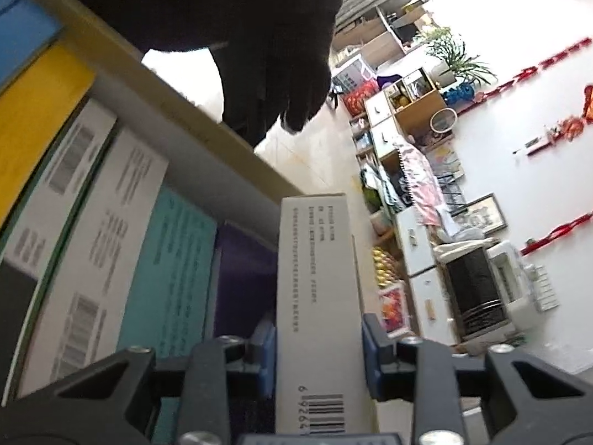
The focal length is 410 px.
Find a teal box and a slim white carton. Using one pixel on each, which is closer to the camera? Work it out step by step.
Teal box: at (175, 272), depth ~ 16.5 cm
Slim white carton: at (318, 305), depth ~ 13.6 cm
Depths: 13.6 < 16.5
Answer: slim white carton
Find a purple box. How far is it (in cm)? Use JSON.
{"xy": [244, 283], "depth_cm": 19.5}
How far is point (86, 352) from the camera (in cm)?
11.2
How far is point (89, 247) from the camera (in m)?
0.129
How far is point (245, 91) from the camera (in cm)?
76.1
